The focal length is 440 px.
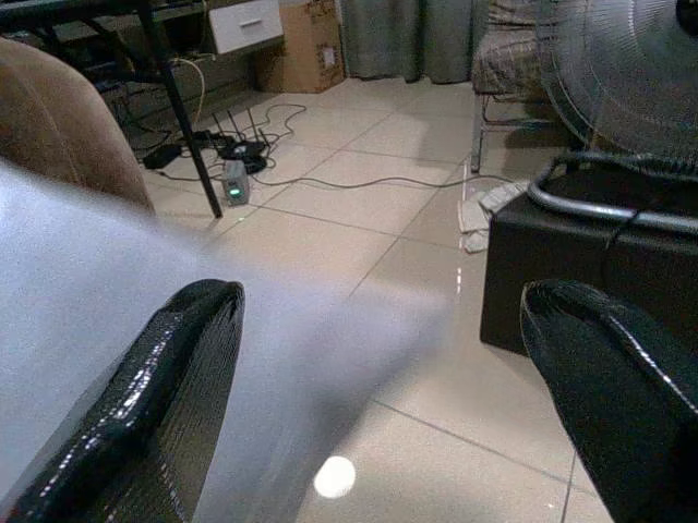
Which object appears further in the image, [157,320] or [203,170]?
[203,170]

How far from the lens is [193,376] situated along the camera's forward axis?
0.232 ft

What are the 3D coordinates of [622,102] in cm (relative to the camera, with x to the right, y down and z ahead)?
(39.5, -22.5, 63.8)

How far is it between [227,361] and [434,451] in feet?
2.49

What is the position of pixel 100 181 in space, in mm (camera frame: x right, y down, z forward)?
(-323, -103, 583)

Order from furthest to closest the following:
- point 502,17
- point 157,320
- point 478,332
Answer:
point 502,17 → point 478,332 → point 157,320

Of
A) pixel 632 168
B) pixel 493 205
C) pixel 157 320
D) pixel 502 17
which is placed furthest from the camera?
pixel 502 17

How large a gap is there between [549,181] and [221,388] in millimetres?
824

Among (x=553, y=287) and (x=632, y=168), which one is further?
(x=632, y=168)

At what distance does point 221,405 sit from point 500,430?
793 millimetres

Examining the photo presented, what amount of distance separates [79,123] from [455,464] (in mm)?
757

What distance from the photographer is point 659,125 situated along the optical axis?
62.2 centimetres

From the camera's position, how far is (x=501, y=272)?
32.01 inches

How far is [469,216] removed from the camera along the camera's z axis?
1.28 m

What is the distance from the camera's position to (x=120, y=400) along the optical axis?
60 millimetres

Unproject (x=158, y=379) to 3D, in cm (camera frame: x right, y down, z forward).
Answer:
(-2.7, 1.7, 6.3)

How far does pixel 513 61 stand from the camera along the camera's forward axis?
4.182 ft

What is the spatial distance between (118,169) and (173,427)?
618 millimetres

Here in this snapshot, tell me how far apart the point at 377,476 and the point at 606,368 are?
29.52 inches

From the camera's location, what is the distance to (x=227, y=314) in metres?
0.09

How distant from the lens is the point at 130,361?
2.53 inches

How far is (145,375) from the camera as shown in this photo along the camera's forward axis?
0.207ft

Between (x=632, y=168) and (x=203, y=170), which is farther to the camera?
(x=203, y=170)
